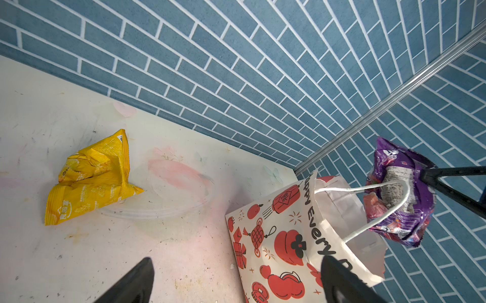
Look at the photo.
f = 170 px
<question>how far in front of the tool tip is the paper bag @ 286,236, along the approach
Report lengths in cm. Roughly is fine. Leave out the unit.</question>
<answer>13</answer>
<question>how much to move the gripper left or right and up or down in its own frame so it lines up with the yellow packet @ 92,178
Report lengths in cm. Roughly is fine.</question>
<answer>left 23 and down 5</answer>
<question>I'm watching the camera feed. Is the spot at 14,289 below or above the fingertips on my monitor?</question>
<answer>below</answer>
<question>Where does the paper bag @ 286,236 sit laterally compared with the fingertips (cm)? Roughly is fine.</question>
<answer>right 8</answer>
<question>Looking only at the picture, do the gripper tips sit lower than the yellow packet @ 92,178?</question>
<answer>yes</answer>
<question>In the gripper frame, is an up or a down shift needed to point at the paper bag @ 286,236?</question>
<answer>down</answer>
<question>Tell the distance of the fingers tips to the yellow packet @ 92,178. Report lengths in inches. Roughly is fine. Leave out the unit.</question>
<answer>12</answer>
